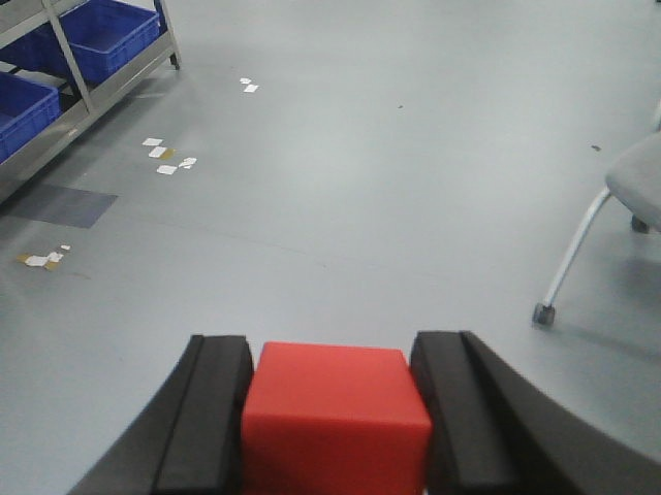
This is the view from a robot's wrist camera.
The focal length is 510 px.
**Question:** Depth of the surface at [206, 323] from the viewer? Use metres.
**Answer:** ~1.32 m

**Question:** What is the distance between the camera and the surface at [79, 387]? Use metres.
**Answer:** ~1.22 m

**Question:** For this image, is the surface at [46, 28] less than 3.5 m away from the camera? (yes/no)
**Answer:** yes

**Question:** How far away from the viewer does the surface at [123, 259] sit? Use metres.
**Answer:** ~1.51 m

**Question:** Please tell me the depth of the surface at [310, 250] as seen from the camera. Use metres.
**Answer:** ~1.49 m

